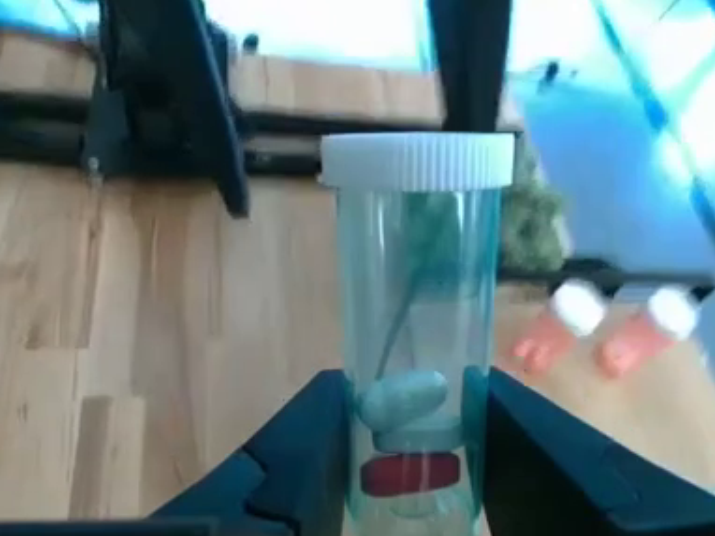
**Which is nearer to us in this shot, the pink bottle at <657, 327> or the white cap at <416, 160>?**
white cap

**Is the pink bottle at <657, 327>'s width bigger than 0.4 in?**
Yep.

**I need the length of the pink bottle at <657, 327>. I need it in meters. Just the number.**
0.067

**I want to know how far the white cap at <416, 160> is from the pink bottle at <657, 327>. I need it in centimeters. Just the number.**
29.7

